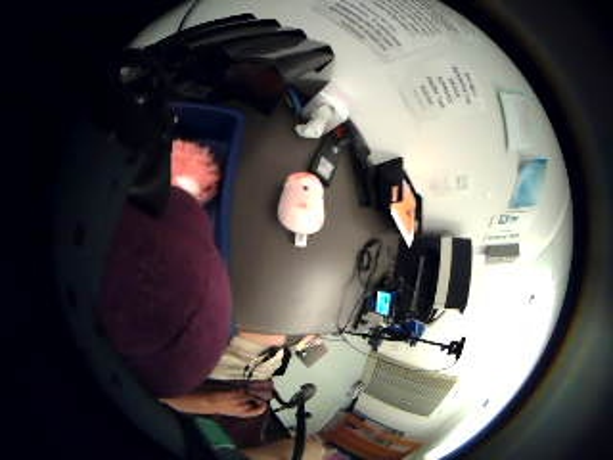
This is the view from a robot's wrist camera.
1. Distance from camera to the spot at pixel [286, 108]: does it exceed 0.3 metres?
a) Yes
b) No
a) Yes
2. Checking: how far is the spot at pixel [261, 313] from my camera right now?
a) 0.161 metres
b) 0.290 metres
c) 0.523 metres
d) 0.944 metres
b) 0.290 metres
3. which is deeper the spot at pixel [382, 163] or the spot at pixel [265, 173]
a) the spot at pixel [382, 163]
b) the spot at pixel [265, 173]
a) the spot at pixel [382, 163]
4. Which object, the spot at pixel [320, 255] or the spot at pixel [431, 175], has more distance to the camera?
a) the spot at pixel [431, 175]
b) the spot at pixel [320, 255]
a) the spot at pixel [431, 175]
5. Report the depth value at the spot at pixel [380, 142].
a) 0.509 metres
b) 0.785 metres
a) 0.509 metres
